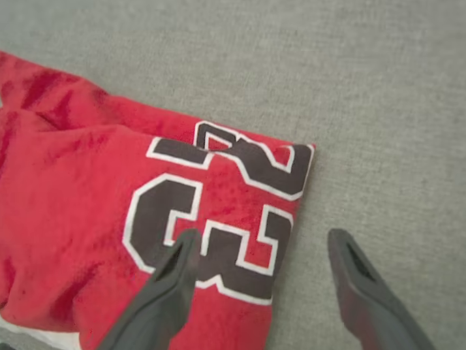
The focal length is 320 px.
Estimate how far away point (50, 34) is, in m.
0.256
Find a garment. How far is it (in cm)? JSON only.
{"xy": [91, 172], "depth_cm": 16.0}
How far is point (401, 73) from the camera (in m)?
0.174
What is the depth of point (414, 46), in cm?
17.6
